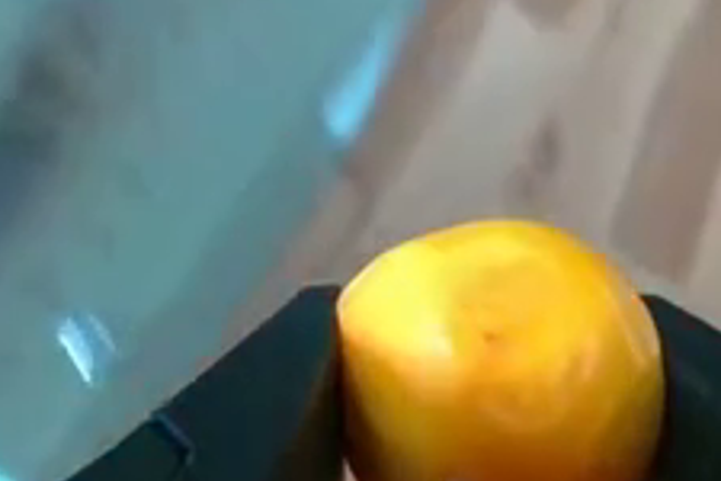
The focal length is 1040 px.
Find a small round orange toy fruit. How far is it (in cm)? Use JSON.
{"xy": [498, 341], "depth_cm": 8.4}
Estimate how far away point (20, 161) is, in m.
0.213
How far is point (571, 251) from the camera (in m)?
0.094
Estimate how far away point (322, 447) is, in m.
0.086
